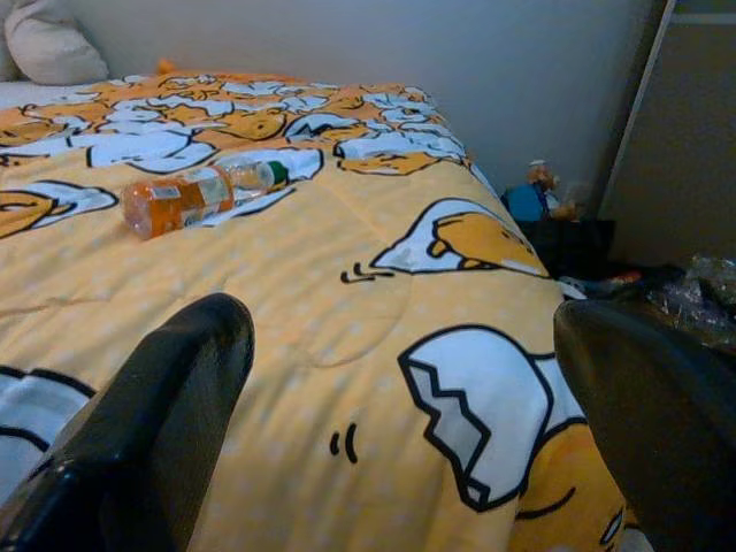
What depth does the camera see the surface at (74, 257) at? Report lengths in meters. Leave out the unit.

0.382

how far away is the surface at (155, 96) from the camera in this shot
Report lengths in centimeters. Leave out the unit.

103.0

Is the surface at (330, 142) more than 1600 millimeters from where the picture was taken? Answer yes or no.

No

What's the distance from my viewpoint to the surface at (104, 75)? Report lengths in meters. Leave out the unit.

1.275

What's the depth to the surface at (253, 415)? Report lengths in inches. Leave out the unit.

10.9

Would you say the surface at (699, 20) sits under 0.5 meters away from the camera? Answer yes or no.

No

